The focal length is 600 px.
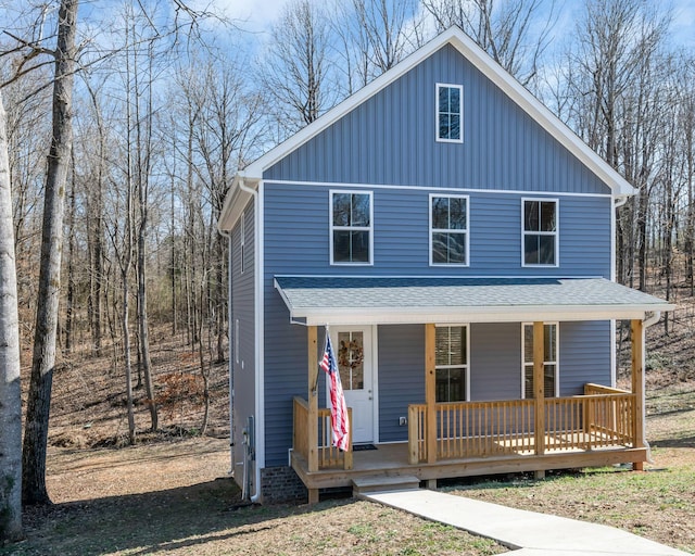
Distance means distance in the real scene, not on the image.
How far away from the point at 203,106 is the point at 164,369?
37.0 feet

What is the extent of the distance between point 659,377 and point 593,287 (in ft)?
36.2

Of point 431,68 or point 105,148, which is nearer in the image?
point 431,68

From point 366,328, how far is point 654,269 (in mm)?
26919

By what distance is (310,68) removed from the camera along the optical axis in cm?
2580

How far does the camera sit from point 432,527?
6.71m

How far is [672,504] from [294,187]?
7.46 m

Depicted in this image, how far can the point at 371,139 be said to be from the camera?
11.3 metres

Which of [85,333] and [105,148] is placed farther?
[85,333]

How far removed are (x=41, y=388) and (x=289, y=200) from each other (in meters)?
5.81

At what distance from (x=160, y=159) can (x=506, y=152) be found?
1665 centimetres

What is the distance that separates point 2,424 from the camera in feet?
27.9

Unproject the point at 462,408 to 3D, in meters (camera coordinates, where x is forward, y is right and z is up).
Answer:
(9.98, 1.92, -2.19)

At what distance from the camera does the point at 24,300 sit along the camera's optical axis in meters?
20.7

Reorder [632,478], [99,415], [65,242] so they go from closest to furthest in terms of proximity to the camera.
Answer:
[632,478] < [99,415] < [65,242]

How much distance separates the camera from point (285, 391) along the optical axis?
34.3 feet

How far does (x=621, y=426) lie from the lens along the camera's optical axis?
1071cm

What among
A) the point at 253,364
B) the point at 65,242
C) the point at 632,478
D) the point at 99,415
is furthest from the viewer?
the point at 65,242

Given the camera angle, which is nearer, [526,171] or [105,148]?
[526,171]

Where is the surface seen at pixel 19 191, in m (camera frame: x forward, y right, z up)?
(21.53, -11.86, 3.12)

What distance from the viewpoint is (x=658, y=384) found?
1984cm

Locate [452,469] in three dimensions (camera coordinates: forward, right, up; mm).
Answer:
(9648, 1695, -3100)

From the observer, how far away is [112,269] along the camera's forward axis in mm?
27891
